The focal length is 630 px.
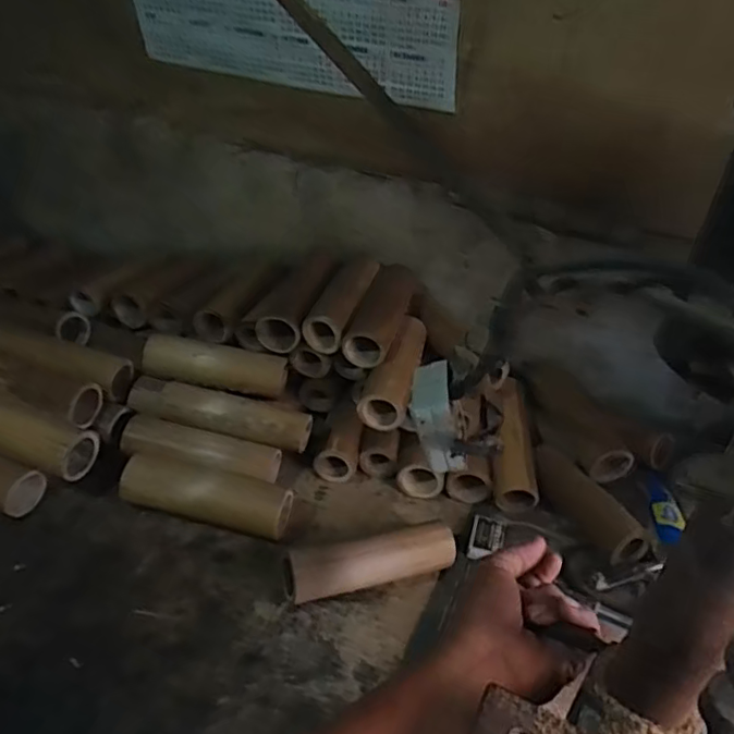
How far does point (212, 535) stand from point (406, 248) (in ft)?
1.510

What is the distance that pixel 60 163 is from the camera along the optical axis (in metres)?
1.112

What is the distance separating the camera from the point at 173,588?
0.630m

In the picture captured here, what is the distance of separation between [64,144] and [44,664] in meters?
0.888

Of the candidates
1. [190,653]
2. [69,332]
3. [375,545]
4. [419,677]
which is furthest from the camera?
[69,332]

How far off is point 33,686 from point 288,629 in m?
0.223

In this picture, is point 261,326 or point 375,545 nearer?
point 375,545

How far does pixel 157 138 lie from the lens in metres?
0.991

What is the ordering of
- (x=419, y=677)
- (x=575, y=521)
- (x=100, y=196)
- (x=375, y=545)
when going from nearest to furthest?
(x=419, y=677) < (x=375, y=545) < (x=575, y=521) < (x=100, y=196)

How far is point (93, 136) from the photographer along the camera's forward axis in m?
1.057

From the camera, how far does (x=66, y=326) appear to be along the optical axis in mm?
854

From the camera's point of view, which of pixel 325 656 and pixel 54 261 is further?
pixel 54 261

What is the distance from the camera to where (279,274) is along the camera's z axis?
875 mm

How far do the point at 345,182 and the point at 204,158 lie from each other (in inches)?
9.19

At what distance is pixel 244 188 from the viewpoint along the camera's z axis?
0.934 metres

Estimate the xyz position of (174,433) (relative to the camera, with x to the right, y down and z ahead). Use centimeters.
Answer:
(-21.4, 7.5, 69.9)

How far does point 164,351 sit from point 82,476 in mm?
186

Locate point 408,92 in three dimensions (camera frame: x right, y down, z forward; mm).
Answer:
(52, -341, 777)

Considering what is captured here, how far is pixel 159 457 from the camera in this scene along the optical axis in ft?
2.266

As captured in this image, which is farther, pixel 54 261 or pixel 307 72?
pixel 54 261

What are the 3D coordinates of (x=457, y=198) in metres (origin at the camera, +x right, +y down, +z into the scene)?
(0.124, -0.230, 0.858)

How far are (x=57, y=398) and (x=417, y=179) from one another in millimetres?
552

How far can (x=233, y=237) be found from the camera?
3.078ft
